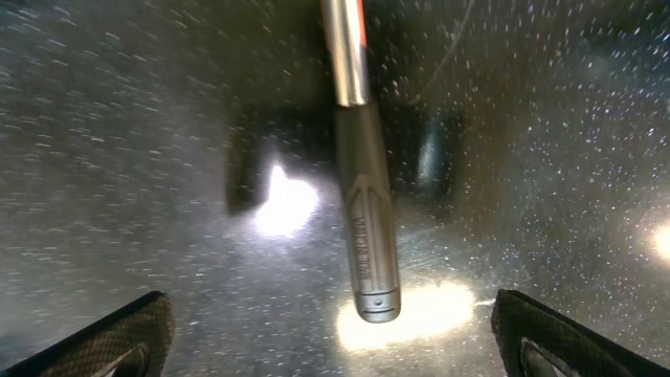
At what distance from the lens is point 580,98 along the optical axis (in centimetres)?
10.8

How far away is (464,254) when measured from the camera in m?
0.135

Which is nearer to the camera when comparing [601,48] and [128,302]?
[601,48]

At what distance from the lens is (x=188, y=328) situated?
15.8cm

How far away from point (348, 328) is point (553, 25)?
0.443 ft

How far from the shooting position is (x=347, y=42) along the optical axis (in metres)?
0.101

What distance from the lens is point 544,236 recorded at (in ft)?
0.429

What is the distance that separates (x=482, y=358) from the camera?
15.6cm

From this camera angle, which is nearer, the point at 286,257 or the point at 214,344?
the point at 286,257

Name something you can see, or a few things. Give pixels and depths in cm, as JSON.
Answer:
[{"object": "hammer", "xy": [360, 209], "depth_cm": 11.5}]

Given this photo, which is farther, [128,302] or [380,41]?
[128,302]

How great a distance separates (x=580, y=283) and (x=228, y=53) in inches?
6.32

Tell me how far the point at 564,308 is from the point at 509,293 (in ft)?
0.250

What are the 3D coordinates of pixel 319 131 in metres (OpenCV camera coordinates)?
(-0.005, -0.021, 0.118)

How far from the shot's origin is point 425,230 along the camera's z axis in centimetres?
13.2

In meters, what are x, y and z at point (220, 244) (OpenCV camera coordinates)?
(-0.046, 0.021, 0.139)

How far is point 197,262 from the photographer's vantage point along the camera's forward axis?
143mm

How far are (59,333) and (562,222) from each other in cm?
22.9
